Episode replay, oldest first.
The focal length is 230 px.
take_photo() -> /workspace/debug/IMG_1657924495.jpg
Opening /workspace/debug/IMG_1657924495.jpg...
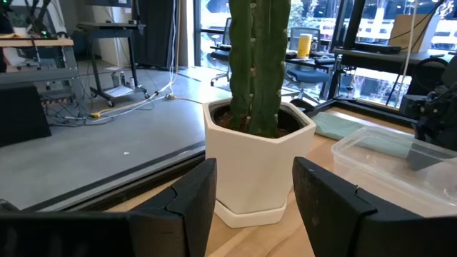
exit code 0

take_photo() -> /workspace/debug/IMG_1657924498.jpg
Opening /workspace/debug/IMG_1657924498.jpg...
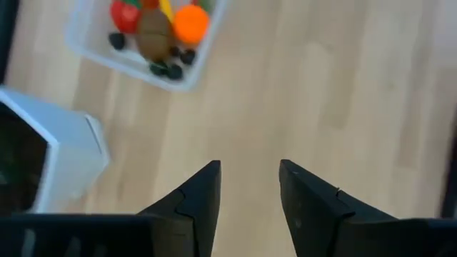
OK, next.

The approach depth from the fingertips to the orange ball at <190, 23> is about 0.26 m.
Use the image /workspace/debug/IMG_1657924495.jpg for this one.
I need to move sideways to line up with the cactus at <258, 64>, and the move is 0.02 m to the right.
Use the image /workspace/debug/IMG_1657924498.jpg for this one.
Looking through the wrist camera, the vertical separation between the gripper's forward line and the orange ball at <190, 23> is 0.09 m up.
